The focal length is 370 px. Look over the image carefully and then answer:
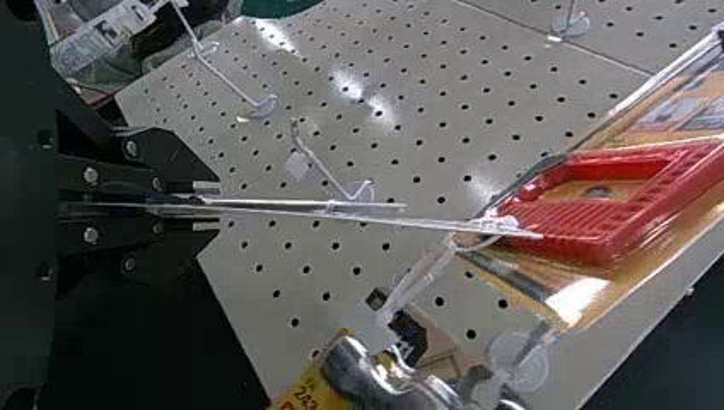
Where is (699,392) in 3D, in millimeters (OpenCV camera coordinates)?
(180, 103, 201)

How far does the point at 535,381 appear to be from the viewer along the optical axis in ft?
0.70

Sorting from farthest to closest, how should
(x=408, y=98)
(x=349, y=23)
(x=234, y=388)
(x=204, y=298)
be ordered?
(x=349, y=23) > (x=408, y=98) > (x=204, y=298) > (x=234, y=388)

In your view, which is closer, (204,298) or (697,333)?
(697,333)

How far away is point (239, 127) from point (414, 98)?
190 mm

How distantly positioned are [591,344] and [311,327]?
0.589 ft

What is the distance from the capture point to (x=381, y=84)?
0.39m

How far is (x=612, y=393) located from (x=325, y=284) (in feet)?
0.63

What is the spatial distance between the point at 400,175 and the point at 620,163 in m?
0.17

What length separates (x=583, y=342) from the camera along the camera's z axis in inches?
8.67

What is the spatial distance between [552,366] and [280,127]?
1.038 ft

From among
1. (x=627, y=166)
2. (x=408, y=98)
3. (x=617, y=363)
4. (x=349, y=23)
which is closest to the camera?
(x=627, y=166)

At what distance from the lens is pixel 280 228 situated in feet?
1.04

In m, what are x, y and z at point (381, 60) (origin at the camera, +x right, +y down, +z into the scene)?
(0.015, -0.158, 0.411)

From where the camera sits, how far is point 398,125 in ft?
1.16

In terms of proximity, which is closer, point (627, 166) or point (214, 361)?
point (627, 166)

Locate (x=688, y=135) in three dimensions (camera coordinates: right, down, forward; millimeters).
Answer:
(160, -34, 183)

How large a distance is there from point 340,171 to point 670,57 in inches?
12.10

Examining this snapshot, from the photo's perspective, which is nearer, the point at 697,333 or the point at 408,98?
the point at 697,333

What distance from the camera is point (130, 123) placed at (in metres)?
0.46

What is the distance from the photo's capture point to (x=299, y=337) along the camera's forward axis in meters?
0.26

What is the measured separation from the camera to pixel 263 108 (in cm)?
40.8

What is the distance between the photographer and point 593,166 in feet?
0.64
